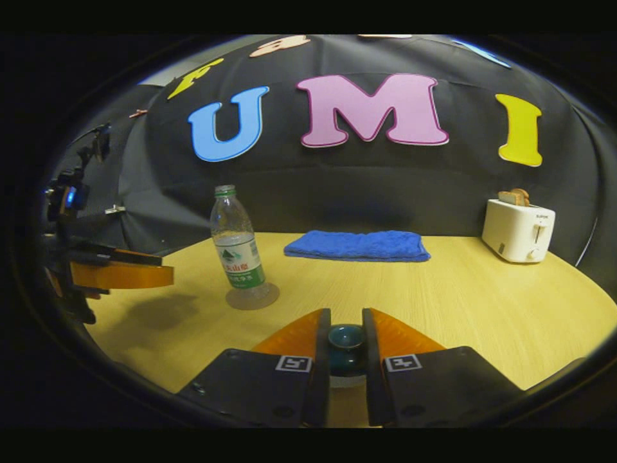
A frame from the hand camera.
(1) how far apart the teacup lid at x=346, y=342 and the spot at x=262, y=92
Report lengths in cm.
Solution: approximately 73.3cm
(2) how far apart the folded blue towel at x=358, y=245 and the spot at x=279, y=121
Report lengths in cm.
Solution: approximately 47.4cm
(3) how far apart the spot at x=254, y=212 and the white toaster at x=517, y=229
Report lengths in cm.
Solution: approximately 78.6cm
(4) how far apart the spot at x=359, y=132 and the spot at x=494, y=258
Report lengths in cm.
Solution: approximately 51.8cm
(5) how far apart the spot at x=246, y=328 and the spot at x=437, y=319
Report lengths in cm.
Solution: approximately 28.1cm
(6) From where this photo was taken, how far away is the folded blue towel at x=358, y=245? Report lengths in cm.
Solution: approximately 51.6cm
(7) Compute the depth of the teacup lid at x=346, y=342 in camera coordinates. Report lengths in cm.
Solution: approximately 10.2cm
